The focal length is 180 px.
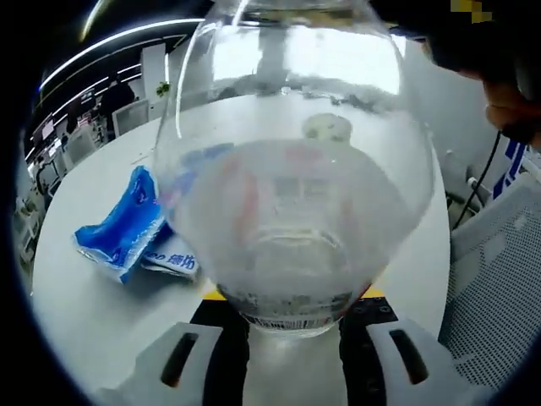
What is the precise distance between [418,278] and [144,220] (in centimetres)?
27.8

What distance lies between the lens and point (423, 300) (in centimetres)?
11.5

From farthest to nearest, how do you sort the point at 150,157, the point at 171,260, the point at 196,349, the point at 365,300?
the point at 150,157 → the point at 171,260 → the point at 365,300 → the point at 196,349

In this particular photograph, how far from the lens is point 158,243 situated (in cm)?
14.0

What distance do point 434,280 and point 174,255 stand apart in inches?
10.04

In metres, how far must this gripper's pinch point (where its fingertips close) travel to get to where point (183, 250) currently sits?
0.10

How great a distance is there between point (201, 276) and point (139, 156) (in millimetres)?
388

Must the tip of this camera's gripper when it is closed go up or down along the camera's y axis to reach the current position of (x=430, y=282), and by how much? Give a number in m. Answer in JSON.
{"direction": "down", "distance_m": 0.025}

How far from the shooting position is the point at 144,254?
11.5cm

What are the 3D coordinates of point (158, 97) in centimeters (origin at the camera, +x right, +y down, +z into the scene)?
(-241.0, -205.6, 218.3)

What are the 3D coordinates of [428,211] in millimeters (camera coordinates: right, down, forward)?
(212, 4, 210)

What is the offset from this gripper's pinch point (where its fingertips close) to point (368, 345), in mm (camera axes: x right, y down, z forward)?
(34, 3, -75)

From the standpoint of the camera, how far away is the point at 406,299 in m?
0.12

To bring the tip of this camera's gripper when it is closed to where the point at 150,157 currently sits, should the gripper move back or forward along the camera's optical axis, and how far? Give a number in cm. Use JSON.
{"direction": "forward", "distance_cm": 18.0}

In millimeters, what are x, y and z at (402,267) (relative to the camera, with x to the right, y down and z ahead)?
(114, 59, 144)

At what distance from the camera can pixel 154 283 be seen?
0.12m

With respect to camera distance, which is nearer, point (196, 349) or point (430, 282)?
point (196, 349)

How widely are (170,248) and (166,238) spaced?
16 millimetres

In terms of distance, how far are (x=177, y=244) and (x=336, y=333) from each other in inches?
6.24

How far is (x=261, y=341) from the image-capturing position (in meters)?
0.10

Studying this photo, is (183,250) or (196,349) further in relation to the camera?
(183,250)

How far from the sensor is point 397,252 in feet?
0.52

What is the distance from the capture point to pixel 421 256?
152 mm

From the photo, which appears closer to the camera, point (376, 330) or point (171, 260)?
point (376, 330)

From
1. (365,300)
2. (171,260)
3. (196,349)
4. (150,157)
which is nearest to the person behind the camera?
(196,349)

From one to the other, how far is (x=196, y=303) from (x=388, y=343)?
0.438 ft

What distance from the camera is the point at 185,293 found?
11.9 centimetres
